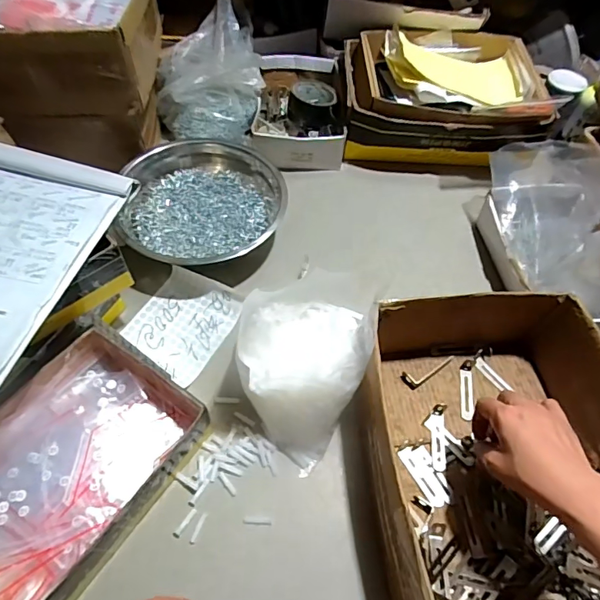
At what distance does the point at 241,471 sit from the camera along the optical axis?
0.531m

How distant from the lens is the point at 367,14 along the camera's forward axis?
83.3 cm

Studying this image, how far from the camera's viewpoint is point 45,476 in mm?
472

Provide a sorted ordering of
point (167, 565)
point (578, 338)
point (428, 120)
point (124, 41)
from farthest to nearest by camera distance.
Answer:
point (428, 120), point (124, 41), point (578, 338), point (167, 565)

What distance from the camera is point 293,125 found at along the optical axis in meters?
0.862

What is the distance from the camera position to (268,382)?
1.673ft

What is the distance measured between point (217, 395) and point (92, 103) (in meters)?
0.458

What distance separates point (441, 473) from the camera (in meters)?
0.531

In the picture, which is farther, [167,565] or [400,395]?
[400,395]

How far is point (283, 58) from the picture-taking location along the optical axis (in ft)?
2.925

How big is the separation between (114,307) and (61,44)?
1.087 ft

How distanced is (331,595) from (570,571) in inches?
9.22

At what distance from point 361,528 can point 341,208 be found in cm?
47.0

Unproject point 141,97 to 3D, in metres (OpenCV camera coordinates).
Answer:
(-0.228, -0.291, 0.671)

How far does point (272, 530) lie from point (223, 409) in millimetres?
149

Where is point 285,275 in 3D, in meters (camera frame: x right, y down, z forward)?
(-0.021, -0.036, 0.681)

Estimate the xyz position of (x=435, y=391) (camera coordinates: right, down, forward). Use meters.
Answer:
(0.171, 0.116, 0.587)

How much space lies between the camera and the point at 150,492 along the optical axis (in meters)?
0.464

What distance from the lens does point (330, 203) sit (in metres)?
0.757

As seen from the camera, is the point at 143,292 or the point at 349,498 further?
the point at 143,292

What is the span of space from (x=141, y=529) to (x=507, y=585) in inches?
14.72

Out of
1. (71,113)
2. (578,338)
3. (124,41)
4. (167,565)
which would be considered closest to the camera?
(167,565)
